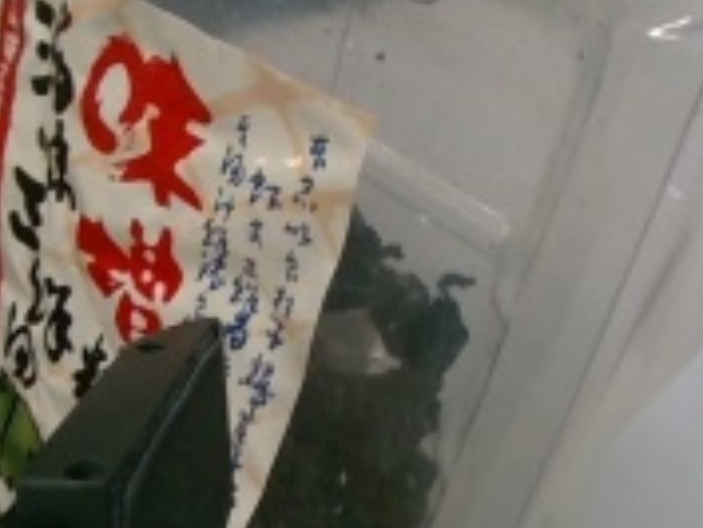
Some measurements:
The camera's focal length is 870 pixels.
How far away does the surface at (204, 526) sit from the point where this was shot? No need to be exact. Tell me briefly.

Maybe 3 inches.

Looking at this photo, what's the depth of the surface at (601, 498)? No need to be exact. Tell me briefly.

About 9 inches from the camera.

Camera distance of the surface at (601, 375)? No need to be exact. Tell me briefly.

Roughly 10 inches.

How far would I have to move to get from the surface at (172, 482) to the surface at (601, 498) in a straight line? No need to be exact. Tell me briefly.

Straight line: 7 inches.

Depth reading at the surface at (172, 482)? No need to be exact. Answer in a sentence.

Its depth is about 3 inches.

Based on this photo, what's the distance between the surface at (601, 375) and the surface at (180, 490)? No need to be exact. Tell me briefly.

Just about 8 inches.

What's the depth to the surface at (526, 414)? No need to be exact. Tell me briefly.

10 inches or so.

